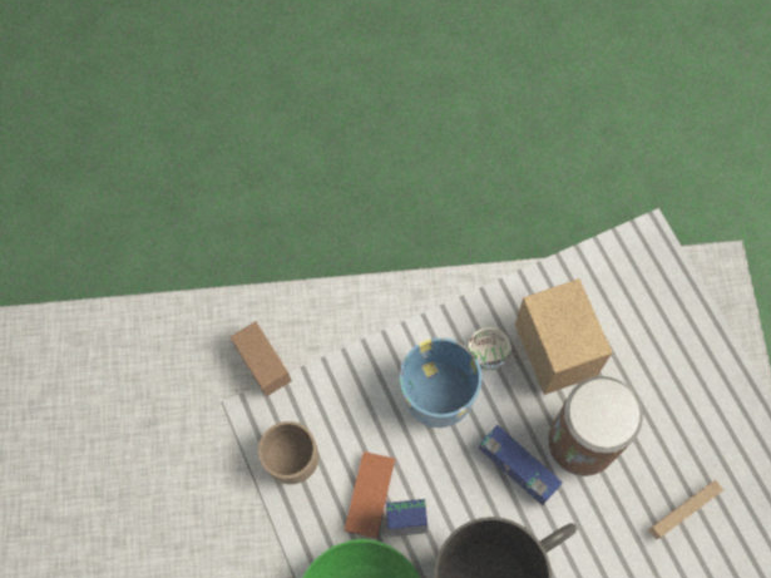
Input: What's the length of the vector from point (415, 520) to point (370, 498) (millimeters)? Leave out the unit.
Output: 71
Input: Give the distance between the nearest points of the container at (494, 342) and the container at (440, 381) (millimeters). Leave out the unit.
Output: 10
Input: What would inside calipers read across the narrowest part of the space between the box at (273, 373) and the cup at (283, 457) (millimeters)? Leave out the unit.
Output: 38
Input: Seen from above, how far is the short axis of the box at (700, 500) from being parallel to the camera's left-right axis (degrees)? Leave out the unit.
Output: 60
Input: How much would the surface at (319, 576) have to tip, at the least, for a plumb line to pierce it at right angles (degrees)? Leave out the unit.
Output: 56
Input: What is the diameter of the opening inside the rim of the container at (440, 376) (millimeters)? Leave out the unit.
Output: 69
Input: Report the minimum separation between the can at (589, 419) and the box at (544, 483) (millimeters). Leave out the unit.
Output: 15
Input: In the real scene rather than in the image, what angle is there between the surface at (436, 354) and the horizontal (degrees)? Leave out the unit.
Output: 86
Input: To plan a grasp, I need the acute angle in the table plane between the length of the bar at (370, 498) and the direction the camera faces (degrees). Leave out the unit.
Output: 17
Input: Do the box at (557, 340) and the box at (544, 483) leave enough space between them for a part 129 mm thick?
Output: no
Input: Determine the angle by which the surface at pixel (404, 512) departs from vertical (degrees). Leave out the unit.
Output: 90
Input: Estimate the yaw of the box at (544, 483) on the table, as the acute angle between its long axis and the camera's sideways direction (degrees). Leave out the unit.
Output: 43
